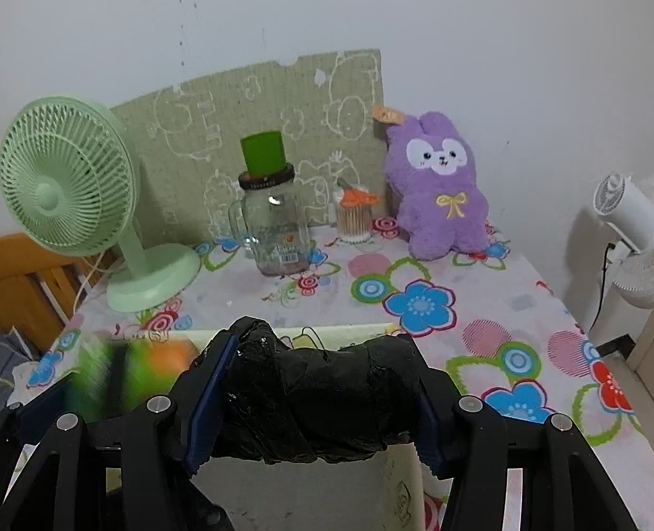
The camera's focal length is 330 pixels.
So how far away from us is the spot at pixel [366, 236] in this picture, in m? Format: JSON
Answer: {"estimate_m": 0.488}
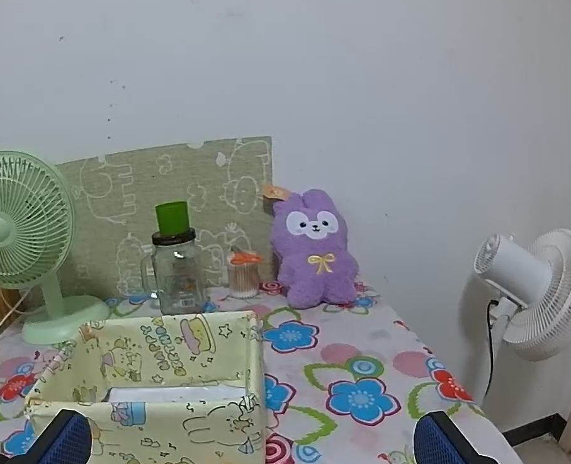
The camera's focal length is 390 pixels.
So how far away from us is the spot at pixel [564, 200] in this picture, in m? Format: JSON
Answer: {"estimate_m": 0.853}
